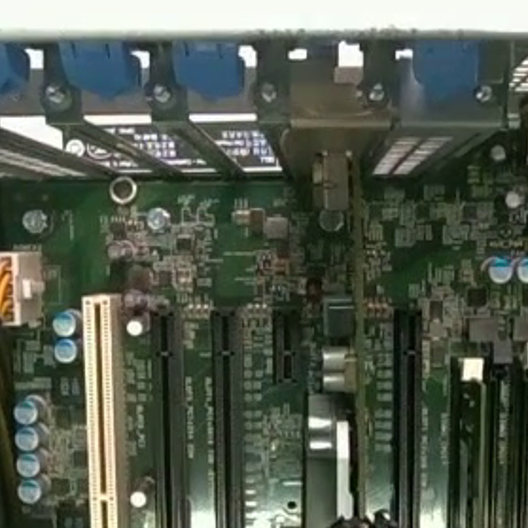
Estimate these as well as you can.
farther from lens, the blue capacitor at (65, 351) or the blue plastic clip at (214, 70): The blue capacitor
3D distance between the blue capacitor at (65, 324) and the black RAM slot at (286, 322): 7.3 cm
